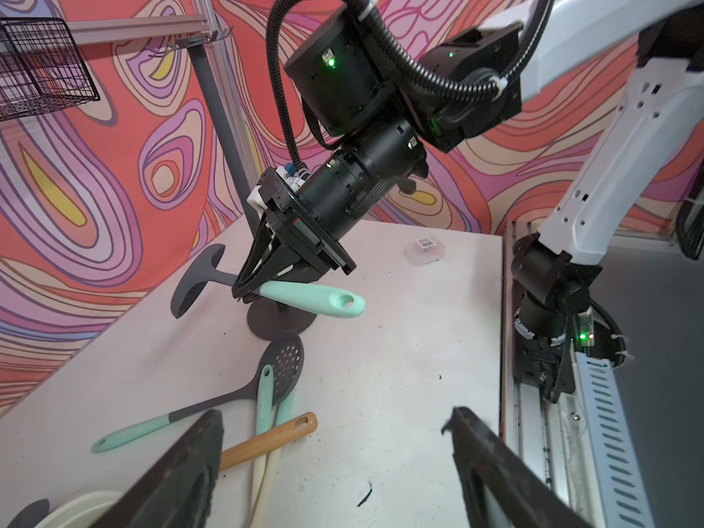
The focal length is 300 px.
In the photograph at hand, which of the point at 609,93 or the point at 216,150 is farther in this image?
the point at 216,150

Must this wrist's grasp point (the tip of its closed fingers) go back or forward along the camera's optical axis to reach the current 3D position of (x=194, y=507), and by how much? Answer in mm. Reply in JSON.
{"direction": "back", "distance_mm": 17}

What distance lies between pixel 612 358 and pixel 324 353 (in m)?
0.410

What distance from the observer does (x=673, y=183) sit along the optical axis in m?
0.574

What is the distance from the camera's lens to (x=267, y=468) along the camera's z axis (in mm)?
334

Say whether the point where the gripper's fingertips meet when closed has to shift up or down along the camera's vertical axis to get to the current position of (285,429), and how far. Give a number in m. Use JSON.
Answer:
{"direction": "down", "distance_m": 0.135}

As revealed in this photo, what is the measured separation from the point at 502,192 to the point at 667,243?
0.998 ft

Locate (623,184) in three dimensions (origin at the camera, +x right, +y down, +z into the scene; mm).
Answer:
(285, -79, 327)

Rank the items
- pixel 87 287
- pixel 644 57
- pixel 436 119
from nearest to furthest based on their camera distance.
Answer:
pixel 436 119
pixel 644 57
pixel 87 287

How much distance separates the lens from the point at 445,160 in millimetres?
694

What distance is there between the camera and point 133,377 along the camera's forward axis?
0.481 m

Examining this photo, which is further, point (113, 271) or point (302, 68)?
point (113, 271)

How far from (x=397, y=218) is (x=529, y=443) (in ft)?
1.866

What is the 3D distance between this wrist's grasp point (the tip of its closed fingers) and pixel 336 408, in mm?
346

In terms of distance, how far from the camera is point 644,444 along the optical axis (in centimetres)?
35.6

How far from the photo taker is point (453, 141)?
0.239m

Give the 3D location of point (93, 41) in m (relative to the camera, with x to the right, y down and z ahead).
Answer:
(-0.460, -0.370, 0.493)

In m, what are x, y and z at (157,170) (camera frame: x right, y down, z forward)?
(-0.456, -0.203, 0.661)

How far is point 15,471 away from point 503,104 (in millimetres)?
706

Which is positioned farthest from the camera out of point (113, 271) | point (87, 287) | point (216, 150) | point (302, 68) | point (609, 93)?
point (216, 150)

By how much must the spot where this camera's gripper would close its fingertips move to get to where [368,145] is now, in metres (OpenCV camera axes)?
(0.018, -0.140, 0.146)

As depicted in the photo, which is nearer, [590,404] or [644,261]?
[590,404]

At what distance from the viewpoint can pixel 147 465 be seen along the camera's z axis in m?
0.376

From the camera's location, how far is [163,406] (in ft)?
1.434

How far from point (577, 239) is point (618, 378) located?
0.655 feet

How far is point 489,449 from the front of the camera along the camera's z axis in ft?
0.252

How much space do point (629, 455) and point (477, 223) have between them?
49.9 centimetres
